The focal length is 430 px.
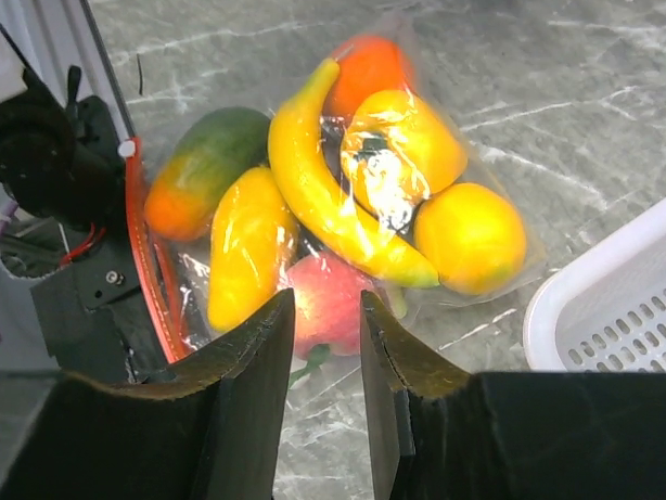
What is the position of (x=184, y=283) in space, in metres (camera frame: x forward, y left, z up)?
(0.331, 0.114, -0.026)

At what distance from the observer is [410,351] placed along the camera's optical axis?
91 millimetres

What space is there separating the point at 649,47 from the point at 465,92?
0.483ft

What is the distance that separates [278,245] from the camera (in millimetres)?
275

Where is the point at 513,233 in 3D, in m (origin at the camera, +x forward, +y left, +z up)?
(0.245, -0.105, 0.009)

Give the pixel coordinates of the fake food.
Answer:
[310, 186]

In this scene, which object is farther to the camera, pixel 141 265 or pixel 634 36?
pixel 634 36

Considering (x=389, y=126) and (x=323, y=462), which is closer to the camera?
(x=389, y=126)

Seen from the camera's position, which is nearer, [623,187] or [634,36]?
[623,187]

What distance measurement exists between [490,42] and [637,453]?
0.396 m

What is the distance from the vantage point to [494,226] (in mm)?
245

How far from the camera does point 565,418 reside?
0.104ft

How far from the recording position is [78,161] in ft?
1.043

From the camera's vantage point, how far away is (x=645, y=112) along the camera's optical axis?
32.0 centimetres

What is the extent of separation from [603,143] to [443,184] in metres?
0.155

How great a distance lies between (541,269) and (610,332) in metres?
0.061

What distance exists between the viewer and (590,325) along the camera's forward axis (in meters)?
0.289

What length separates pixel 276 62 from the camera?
391 millimetres
